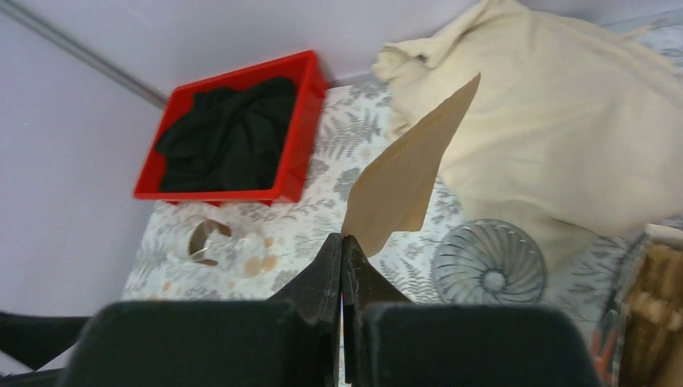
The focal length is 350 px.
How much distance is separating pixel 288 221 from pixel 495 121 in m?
0.368

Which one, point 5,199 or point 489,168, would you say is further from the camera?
point 5,199

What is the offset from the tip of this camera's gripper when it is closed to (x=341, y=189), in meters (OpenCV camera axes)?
(-0.005, -0.033, 0.438)

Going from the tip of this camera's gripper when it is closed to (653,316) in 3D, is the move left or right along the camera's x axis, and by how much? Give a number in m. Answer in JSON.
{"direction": "right", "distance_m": 0.232}

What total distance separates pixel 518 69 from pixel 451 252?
25.7cm

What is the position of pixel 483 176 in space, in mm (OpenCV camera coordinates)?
(169, -25, 424)

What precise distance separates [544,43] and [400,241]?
1.045ft

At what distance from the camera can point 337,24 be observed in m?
0.576

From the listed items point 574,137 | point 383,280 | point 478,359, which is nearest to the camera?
point 478,359

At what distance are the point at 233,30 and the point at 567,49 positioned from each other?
0.534 meters

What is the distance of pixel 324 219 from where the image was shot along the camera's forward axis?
0.582m

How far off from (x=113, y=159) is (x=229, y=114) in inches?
13.05

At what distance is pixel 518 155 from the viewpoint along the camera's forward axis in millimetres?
410

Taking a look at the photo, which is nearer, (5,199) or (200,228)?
(200,228)

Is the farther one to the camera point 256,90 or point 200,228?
point 256,90

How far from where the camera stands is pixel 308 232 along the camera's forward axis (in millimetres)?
588

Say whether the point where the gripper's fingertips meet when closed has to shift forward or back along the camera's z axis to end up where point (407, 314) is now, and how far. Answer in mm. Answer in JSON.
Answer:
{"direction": "back", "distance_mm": 117}

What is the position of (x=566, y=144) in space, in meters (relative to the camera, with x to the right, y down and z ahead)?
(0.251, -0.060, 0.390)

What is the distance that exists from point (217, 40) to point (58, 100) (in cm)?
37.7

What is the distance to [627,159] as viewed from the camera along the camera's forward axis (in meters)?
0.365

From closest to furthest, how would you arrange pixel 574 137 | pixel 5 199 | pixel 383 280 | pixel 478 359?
pixel 478 359, pixel 383 280, pixel 574 137, pixel 5 199

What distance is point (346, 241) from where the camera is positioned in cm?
12.9

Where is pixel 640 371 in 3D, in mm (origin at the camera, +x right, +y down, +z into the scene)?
(239, 140, 278)

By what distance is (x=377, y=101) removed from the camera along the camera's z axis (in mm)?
619

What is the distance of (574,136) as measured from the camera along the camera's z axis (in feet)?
1.281

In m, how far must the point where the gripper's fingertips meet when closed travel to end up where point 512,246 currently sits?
0.286

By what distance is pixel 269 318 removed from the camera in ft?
0.106
